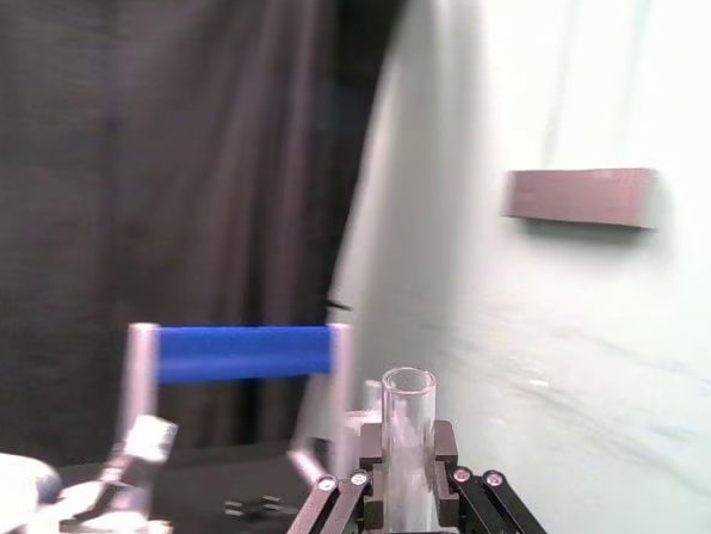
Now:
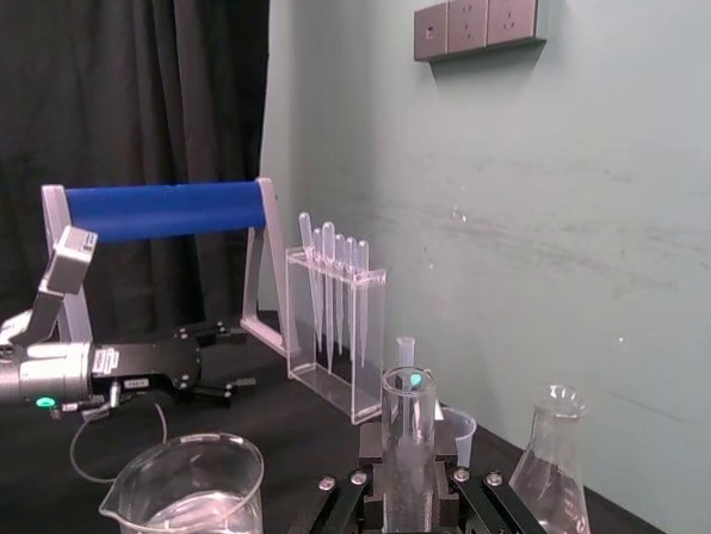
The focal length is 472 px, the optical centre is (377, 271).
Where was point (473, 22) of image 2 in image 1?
[573, 195]
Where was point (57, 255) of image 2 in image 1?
[134, 456]
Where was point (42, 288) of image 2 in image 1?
[114, 479]
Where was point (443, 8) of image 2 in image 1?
[543, 175]
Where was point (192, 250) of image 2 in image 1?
hidden
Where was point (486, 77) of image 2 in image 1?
[581, 248]
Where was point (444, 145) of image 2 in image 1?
[527, 302]
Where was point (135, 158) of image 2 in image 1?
[224, 259]
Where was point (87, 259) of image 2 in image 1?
[160, 459]
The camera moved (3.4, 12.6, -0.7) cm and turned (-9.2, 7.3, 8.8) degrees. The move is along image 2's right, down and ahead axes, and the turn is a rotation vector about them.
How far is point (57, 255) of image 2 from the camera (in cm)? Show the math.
Match in image 1: (134, 456)
Lens distortion: small
Corrected for the turn = (134, 456) rotated by (9.2, -7.3, -8.8) degrees = (96, 423)
Shift in y = 423 - 255 = 168 px
Pixels from centre = 423 - 271 = 152 px
Depth = (focal length * move down - pixels from centre * move ahead) / shift = (472 * 12.6 - 152 * (-0.7)) / 168 = (5947.2 - (-106.4)) / 168 = 6053.6 / 168 = 36.0 cm
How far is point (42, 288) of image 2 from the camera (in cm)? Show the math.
Match in image 1: (114, 479)
Lens distortion: small
Corrected for the turn = (114, 479) rotated by (9.2, -7.3, -8.8) degrees = (80, 448)
Shift in y = 448 - 288 = 160 px
Pixels from centre = 448 - 271 = 177 px
Depth = (focal length * move down - pixels from centre * move ahead) / shift = (472 * 12.6 - 177 * (-0.7)) / 160 = (5947.2 - (-123.9)) / 160 = 6071.1 / 160 = 37.9 cm
